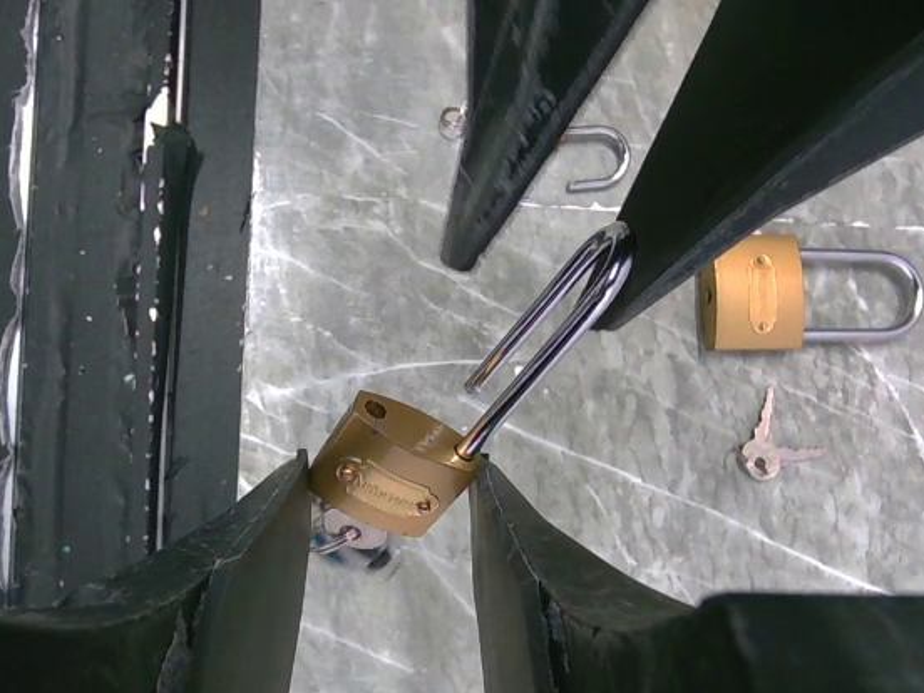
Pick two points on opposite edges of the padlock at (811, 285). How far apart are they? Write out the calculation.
Actual size ≈ 4.7 cm
Endpoints: (811, 250), (811, 342)
Size in the image = 342 - 250 = 92 px
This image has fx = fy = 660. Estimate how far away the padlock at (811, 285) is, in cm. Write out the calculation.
Distance = focal length · actual size / size in the image = 660 · 4.7 / 92 = 33.7 cm
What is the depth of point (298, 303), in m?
0.317
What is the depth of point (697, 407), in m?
0.328
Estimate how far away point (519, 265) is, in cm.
32.4
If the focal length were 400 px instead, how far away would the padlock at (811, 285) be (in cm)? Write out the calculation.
Distance = focal length · actual size / size in the image = 400 · 4.7 / 92 = 20.4 cm
